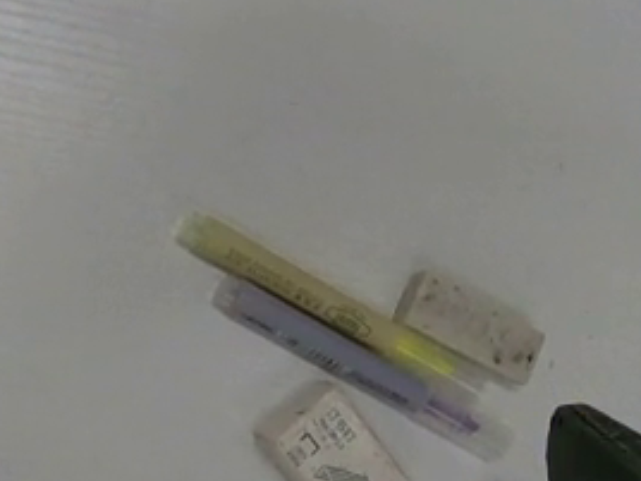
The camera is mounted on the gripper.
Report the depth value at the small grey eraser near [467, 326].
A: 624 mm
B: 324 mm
B
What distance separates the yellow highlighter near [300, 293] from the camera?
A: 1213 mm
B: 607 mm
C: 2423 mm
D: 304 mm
D
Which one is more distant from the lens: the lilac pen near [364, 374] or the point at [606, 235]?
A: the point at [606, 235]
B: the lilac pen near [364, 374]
A
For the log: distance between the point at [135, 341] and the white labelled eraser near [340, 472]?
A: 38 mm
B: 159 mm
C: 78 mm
C
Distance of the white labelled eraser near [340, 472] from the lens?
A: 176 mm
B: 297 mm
B
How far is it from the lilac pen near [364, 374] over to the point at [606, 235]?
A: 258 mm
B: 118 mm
B
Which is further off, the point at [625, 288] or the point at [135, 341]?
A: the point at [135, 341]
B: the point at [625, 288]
B
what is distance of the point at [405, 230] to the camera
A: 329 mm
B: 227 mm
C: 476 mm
A
